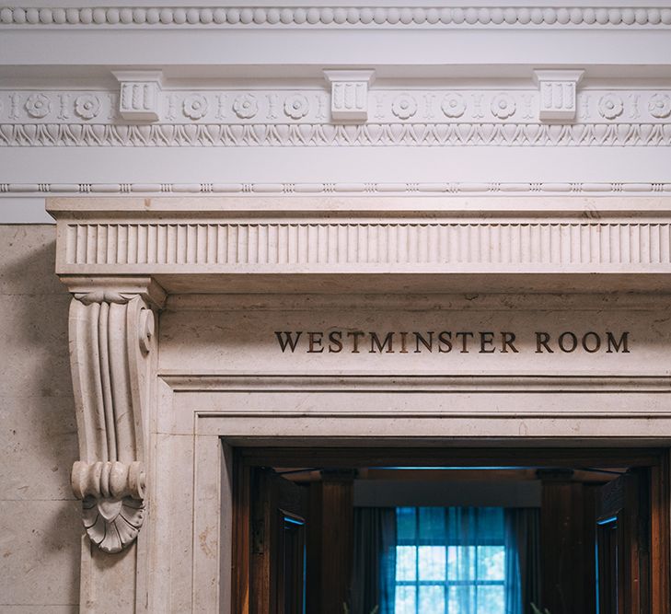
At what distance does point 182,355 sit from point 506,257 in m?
1.40

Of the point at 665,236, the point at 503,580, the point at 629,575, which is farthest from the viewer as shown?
the point at 503,580

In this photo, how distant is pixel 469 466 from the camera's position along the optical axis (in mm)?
5051

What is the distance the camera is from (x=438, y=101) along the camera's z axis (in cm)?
479

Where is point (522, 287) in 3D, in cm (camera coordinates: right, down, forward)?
(77, -8, 457)

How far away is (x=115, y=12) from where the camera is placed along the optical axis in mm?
4781

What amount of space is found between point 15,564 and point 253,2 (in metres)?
2.55

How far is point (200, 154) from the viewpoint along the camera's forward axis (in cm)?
479

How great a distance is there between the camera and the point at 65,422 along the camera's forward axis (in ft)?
15.2

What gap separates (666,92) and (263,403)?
7.13 ft

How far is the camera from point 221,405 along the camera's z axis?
4.66 m

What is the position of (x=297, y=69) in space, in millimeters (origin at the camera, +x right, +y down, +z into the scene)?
(-161, -1014, 4770)

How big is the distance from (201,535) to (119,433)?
578 millimetres

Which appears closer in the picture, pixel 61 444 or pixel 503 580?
pixel 61 444

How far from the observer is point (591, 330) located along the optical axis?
15.2ft

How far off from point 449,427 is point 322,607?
159 inches

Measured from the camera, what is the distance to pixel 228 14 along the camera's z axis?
4.78 metres

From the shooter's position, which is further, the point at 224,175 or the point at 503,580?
the point at 503,580

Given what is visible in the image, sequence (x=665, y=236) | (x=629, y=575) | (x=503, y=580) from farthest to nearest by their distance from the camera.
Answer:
(x=503, y=580)
(x=629, y=575)
(x=665, y=236)

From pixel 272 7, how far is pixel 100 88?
2.72 ft

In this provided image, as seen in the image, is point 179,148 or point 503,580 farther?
point 503,580

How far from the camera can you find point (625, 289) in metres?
4.60

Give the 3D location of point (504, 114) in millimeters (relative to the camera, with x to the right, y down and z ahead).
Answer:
(721, -819, 4754)
